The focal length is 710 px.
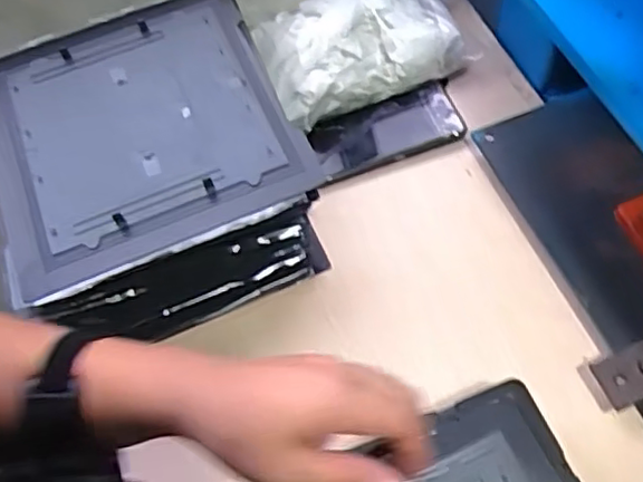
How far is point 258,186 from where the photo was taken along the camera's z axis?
0.522 metres

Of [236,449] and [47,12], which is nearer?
[236,449]

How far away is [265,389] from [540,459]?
0.221 meters

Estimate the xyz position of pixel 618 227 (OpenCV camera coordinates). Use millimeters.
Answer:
(244, -12, 583)

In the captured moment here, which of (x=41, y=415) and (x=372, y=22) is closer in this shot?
(x=41, y=415)

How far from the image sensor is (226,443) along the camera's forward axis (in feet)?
1.151

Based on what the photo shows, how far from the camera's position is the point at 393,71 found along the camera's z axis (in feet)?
2.251

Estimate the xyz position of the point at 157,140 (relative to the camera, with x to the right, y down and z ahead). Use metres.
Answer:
(-0.126, -0.078, 0.546)

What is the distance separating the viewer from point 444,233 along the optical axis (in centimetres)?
64.5

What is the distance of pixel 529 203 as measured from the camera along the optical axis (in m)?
0.636

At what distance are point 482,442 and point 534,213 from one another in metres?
0.234

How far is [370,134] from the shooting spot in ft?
2.345

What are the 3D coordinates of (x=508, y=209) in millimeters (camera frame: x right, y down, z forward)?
(171, -29, 650)

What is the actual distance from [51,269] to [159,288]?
0.092 meters

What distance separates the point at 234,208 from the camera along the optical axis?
1.692ft

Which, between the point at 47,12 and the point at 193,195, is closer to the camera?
the point at 193,195

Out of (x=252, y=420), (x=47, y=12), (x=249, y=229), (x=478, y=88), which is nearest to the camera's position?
(x=252, y=420)

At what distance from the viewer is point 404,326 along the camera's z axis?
24.12 inches

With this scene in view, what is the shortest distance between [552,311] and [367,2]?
33.0 centimetres

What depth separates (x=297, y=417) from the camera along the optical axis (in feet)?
1.149

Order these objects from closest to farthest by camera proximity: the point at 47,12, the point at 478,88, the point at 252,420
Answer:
the point at 252,420 < the point at 47,12 < the point at 478,88

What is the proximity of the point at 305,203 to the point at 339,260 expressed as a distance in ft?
0.431

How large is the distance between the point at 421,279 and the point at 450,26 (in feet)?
0.833
